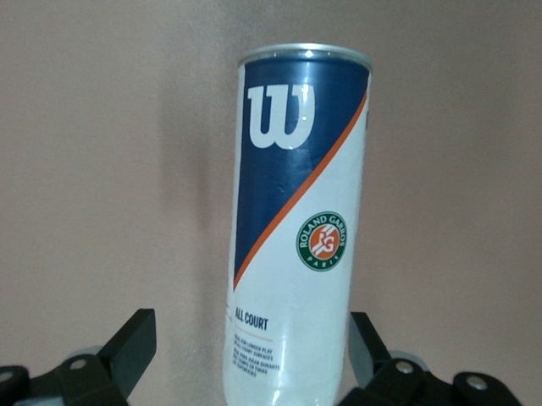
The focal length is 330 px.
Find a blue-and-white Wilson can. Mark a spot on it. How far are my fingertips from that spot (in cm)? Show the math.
Where the fingertips would meet: pixel (253, 330), depth ≈ 16.4 cm
Blue-and-white Wilson can: pixel (303, 93), depth ≈ 15.2 cm
Ahead = object depth − fingertip depth = 15.2 − 16.4 = -1.2 cm
Right of the fingertips ≈ 2.4 cm
Down from the fingertips ≈ -11.5 cm
Straight-line distance = √(ahead² + right² + down²) = √((-1.2)² + 2.4² + (-11.5)²) = 11.8 cm
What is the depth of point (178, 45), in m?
0.219
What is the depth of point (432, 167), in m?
0.234
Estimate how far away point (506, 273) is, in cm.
24.6
